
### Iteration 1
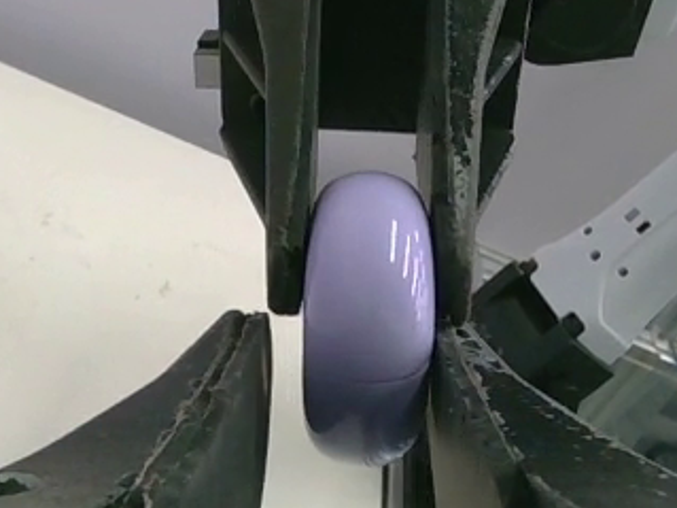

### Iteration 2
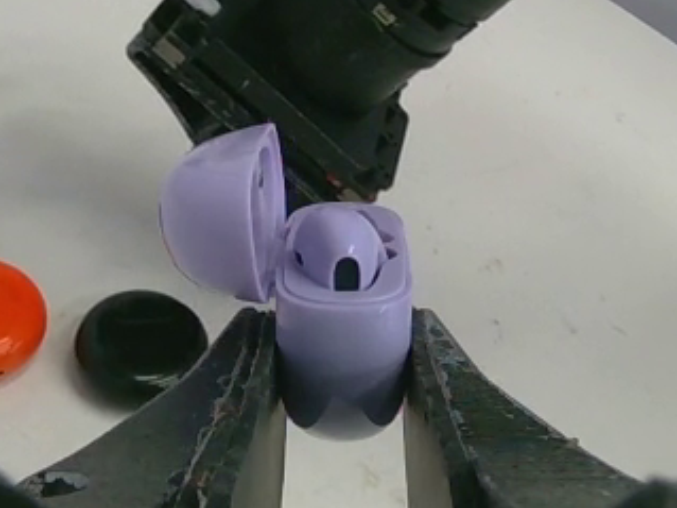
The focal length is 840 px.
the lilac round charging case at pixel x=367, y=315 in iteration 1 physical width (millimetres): 19
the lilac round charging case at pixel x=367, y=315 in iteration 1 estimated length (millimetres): 46
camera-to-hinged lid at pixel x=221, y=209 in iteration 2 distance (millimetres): 118
